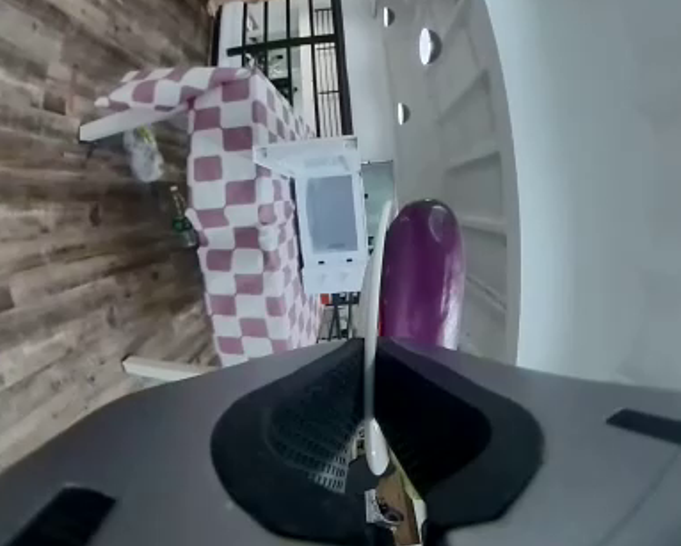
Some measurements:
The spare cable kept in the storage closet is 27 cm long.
Question: How far does the point at column 210, row 296 lie from the point of view of this shot? Report lengths in mm.
Answer: 780 mm

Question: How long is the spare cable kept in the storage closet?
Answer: 27 cm

Question: does the eggplant near column 424, row 271 exceed 200 mm in distance from the camera
(yes/no)
Answer: No

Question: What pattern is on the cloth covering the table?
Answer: Pinkish-purple and white checks

Question: How far is the point at column 552, row 249 located from the eggplant near column 424, row 271? Report lengths in mm.
Answer: 2278 mm

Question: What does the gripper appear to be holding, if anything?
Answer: It appears to be holding a thin, smooth white object between its jaws.

Question: which one is more distant the point at column 360, row 27 or the point at column 534, row 240
Answer: The point at column 360, row 27

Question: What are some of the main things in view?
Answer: Eggplant, white toaster oven, covered table, green bottle, wooden floor

